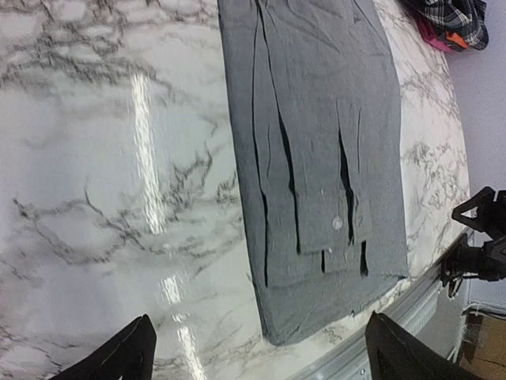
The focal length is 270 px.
Is a right pan the correct fix for the small button near <336, 222> being off-centre?
a. yes
b. no
=> a
Would turning the camera left swing it away from or toward the small button near <336, 222>?
a. toward
b. away from
=> b
